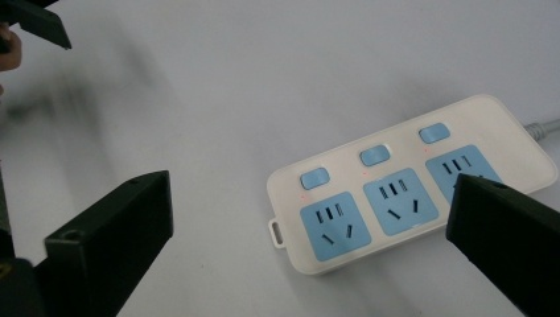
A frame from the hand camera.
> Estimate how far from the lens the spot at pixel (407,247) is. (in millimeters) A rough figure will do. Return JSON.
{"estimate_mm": 187}
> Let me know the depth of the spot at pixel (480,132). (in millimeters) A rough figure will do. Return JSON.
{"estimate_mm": 182}
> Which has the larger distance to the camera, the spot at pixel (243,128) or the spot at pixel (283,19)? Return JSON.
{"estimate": "spot at pixel (283,19)"}
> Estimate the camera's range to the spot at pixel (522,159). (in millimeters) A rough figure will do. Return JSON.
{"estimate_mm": 170}
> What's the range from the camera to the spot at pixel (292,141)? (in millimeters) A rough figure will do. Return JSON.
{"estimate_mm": 235}
